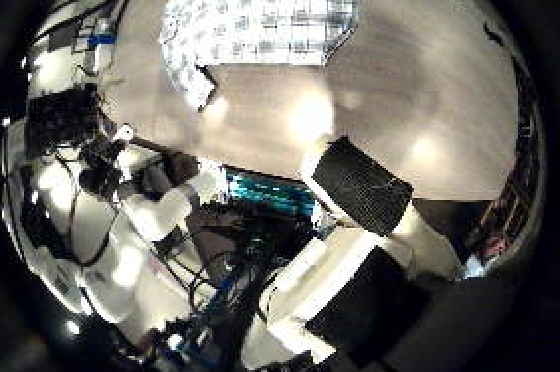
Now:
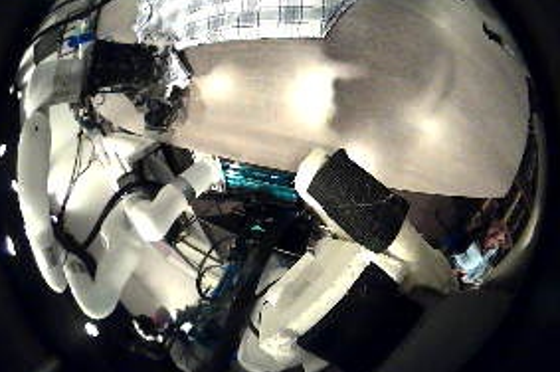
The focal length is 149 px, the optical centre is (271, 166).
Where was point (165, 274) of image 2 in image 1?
[154, 290]
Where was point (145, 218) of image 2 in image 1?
[149, 217]
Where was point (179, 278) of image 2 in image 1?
[168, 296]
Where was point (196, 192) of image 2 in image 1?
[200, 198]
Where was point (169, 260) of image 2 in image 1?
[159, 276]
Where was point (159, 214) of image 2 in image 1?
[163, 214]
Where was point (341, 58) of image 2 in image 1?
[340, 83]
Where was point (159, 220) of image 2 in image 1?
[163, 220]
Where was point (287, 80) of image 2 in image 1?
[294, 101]
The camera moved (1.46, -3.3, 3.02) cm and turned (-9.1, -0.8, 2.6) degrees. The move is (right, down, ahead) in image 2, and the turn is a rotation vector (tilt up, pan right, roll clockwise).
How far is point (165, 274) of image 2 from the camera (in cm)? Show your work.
Same point in image 1: (154, 290)
Lens distortion: too large to triangulate
Depth ≈ 309.0 cm
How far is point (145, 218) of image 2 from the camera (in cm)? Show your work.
Same point in image 1: (149, 217)
Lens distortion: too large to triangulate
Depth ≈ 28.1 cm
